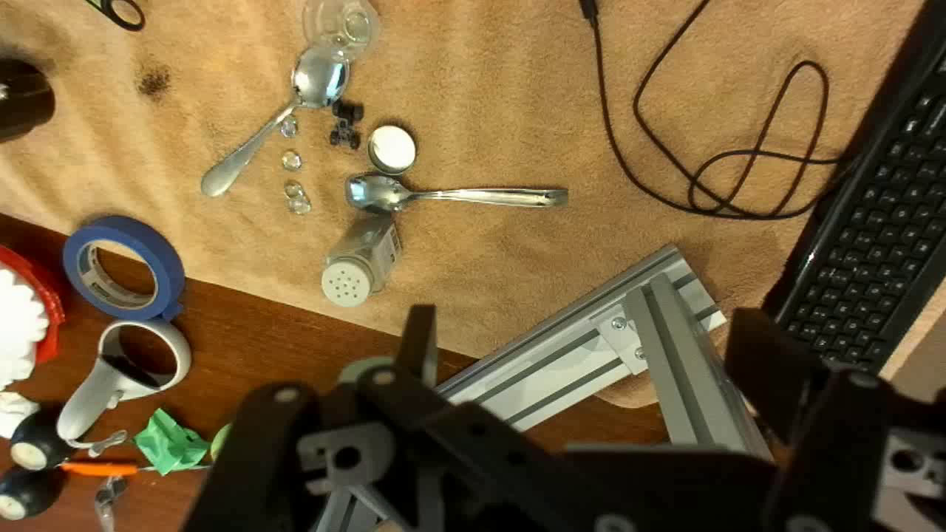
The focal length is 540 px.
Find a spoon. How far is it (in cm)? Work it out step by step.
Pixel: (375, 193)
Edges: (345, 190), (542, 207)
Apparent span = √((542 − 345)² + (207 − 190)²) = 198 px
Actual span ≈ 18.3 cm
Depth = focal length × actual span / apparent span = 540 × 18.3 / 198 = 49.9 cm
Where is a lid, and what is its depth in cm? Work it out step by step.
Pixel: (346, 281)
Edges: (322, 279), (372, 285)
Apparent span = √((372 − 322)² + (285 − 279)²) = 50 px
Actual span ≈ 4.0 cm
Depth = focal length × actual span / apparent span = 540 × 4.0 / 50 = 43.2 cm
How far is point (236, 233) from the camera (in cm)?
53.4
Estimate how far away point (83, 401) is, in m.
0.517
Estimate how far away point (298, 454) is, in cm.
10.0
